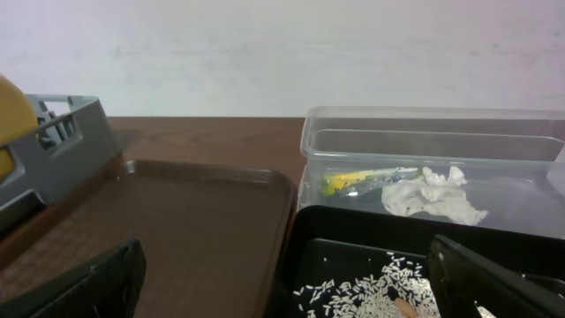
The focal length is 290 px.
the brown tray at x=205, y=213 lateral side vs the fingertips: left
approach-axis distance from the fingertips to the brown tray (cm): 22.9
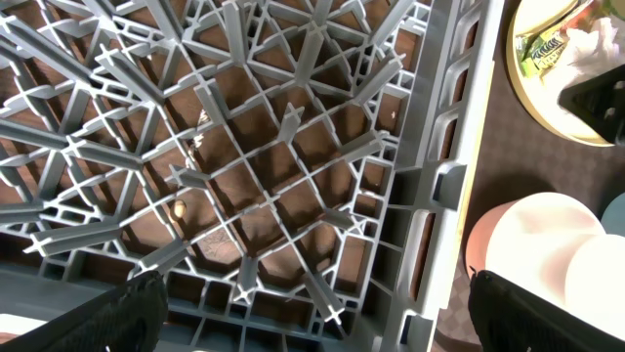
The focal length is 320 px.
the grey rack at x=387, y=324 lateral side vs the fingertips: right
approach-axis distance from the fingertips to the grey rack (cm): 8.3
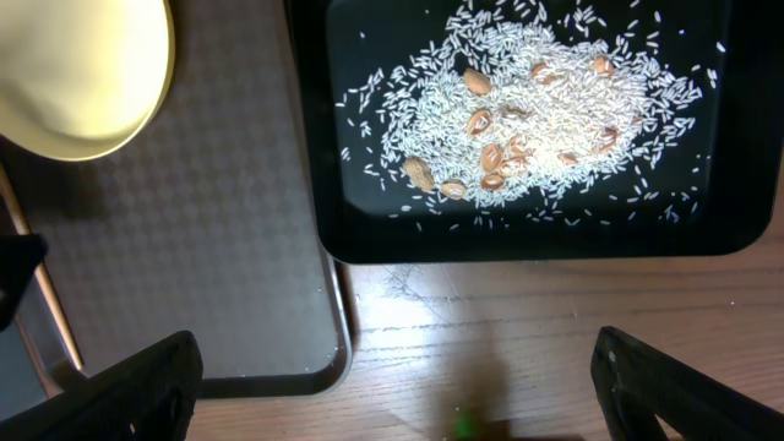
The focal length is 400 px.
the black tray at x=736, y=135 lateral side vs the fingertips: right
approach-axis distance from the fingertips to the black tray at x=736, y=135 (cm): 17.3
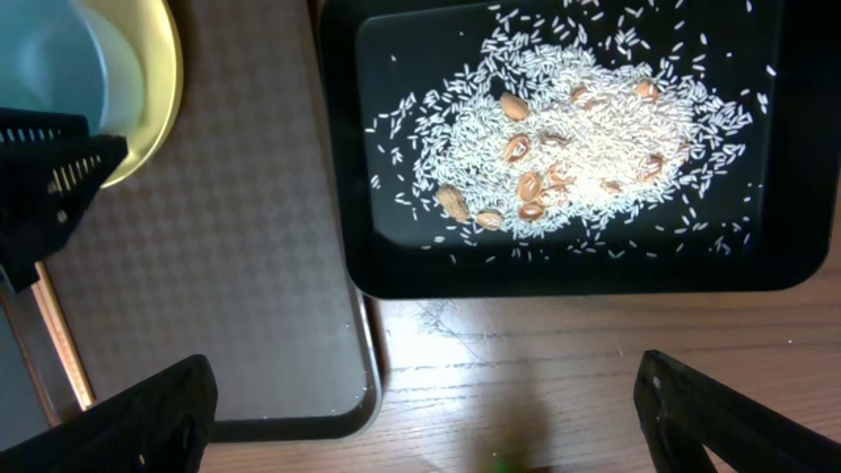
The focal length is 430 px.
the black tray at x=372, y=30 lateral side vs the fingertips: left
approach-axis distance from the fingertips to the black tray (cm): 22.9
